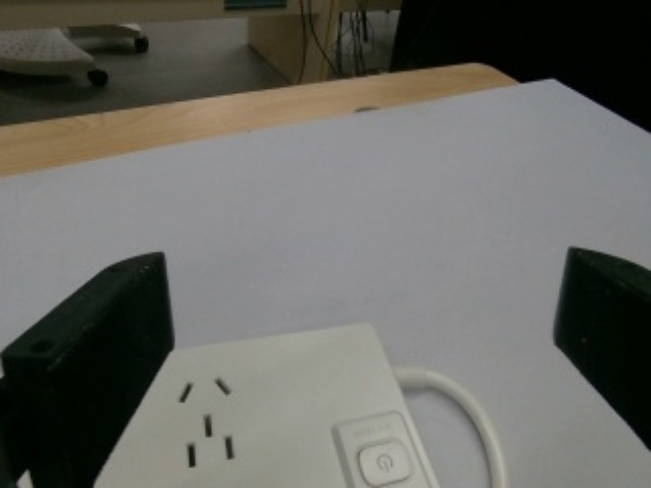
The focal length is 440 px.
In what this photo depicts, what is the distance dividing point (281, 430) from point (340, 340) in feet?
0.154

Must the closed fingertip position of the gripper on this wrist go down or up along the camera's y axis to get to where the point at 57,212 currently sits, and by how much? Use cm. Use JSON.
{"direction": "up", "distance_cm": 2.6}

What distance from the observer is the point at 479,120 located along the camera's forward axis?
42.2 cm

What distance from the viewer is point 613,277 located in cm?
8.1

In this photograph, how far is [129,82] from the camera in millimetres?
1653

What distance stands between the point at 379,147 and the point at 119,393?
0.312 m

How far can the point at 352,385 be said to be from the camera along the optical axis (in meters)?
0.177

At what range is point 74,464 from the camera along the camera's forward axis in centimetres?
6.3

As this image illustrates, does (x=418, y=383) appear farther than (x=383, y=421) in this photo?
Yes

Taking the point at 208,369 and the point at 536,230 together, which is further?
the point at 536,230

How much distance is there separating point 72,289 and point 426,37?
1.384 meters

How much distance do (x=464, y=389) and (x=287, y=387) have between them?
0.275 ft

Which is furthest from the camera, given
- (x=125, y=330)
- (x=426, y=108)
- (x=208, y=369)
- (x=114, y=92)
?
(x=114, y=92)

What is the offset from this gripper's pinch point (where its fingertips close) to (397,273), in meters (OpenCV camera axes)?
(0.035, 0.010, 0.147)

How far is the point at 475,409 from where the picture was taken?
19.6 centimetres

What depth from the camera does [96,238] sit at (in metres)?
0.244

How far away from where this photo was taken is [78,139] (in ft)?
1.110

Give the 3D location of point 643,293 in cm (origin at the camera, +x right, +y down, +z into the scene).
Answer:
(5.4, 0.8, 7.5)

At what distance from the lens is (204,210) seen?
0.273 m

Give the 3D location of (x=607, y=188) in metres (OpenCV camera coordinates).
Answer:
(0.233, -0.046, 0.367)

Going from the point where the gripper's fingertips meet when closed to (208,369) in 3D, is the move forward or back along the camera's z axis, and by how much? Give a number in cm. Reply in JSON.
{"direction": "forward", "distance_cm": 5.8}

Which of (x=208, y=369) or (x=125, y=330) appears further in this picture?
(x=208, y=369)

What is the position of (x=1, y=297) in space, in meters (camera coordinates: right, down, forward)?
(-0.157, 0.026, 0.209)

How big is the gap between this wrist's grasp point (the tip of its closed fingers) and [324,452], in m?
0.080

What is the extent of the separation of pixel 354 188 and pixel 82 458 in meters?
0.266

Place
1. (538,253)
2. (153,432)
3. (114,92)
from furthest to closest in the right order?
(114,92), (538,253), (153,432)

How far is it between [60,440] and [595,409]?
23.4 centimetres
